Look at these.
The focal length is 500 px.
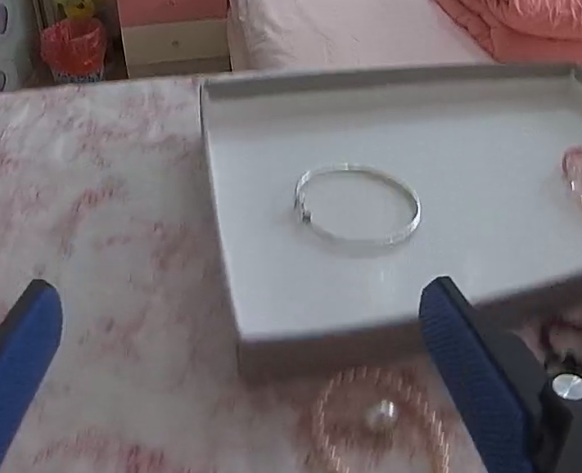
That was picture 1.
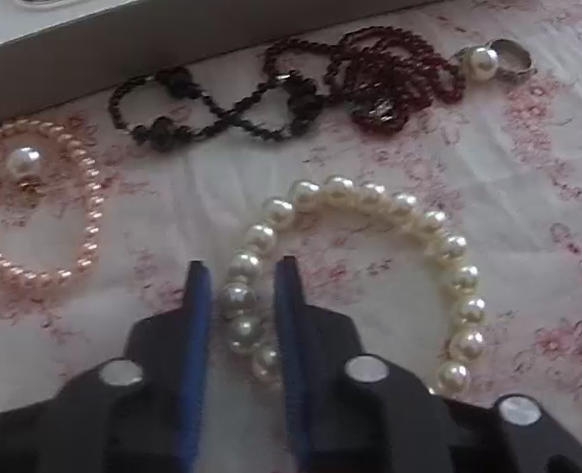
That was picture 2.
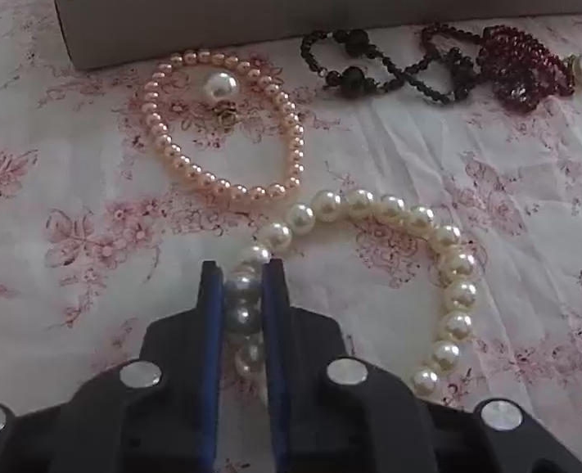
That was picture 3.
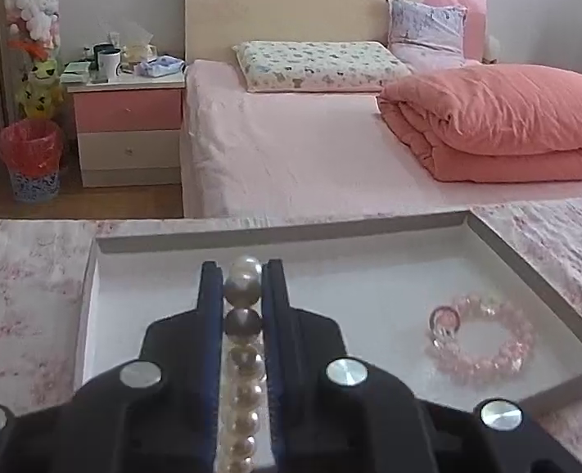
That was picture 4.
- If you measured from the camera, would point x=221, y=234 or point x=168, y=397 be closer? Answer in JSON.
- {"result": "point x=168, y=397"}
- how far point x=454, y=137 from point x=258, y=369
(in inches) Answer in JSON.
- {"result_in": 45.7}
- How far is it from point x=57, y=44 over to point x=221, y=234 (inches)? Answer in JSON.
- {"result_in": 75.7}
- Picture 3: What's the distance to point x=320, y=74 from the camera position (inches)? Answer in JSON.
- {"result_in": 6.6}
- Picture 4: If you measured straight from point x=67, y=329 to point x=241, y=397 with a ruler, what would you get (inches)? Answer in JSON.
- {"result_in": 9.6}
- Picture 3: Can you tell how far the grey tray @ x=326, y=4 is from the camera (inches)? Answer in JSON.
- {"result_in": 6.8}
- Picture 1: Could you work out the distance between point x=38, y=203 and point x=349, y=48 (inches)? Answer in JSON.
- {"result_in": 39.9}
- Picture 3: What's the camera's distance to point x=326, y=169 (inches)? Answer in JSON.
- {"result_in": 6.1}
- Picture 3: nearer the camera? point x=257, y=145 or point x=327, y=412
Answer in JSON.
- {"result": "point x=327, y=412"}
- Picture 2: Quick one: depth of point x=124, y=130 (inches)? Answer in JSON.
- {"result_in": 6.1}
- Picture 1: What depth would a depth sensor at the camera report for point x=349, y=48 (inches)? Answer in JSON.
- {"result_in": 45.1}
